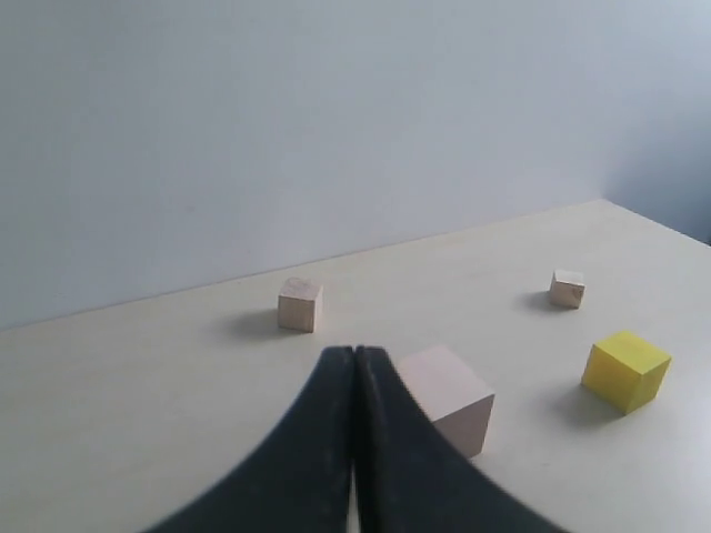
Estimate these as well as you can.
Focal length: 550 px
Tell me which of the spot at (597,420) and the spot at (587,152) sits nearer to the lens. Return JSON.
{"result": "spot at (597,420)"}
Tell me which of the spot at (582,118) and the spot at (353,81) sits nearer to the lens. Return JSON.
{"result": "spot at (353,81)"}
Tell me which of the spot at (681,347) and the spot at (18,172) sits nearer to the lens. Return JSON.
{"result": "spot at (18,172)"}
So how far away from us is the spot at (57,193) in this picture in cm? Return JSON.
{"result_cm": 65}
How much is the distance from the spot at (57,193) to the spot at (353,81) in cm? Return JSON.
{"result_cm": 41}
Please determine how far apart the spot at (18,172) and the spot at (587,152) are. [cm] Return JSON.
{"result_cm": 97}
